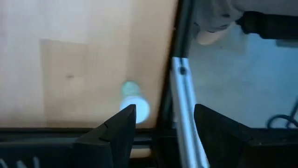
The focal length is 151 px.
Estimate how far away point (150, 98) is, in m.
0.208
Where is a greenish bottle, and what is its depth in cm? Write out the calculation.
Location: (133, 99)
Opposite edges: (120, 110), (143, 96)
Apparent size = √((143 - 120)² + (110 - 96)²) = 27 px
Physical size ≈ 2.5 cm
Distance from the camera = focal length · physical size / apparent size = 151 · 2.5 / 27 = 14.0 cm
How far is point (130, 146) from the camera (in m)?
0.088
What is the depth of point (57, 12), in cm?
15.3
